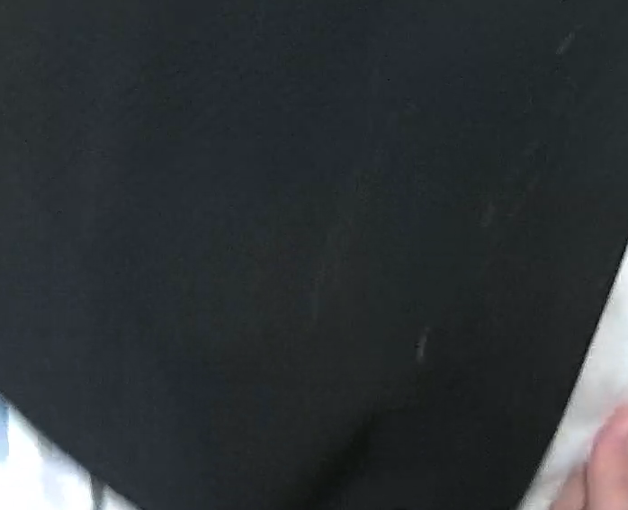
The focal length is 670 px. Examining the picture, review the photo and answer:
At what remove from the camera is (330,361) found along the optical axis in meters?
0.181

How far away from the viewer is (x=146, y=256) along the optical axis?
165 mm

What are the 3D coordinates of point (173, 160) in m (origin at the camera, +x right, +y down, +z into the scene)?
(-0.037, -0.025, 0.168)

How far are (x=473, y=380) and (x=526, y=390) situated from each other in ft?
0.074

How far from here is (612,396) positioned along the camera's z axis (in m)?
0.224

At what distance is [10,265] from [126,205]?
3.3 cm

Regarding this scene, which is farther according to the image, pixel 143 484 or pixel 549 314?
pixel 549 314

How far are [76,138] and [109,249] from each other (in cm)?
3.0

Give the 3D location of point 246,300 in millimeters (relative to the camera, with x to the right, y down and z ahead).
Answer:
(-18, 12, 173)

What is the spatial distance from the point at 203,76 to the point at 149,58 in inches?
0.61

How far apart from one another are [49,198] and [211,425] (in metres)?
0.072

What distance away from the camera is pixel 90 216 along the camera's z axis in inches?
6.30

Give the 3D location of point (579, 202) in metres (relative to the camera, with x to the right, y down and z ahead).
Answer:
(0.092, -0.020, 0.219)

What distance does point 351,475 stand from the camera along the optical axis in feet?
0.598

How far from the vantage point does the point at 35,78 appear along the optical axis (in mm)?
156

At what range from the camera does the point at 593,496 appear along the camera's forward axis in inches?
8.50

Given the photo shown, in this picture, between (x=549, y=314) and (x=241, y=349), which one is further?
(x=549, y=314)

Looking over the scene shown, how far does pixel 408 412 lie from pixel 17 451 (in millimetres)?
113

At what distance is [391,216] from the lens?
7.52 inches

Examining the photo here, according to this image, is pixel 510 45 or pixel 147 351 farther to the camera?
pixel 510 45

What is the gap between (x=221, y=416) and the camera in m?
0.170
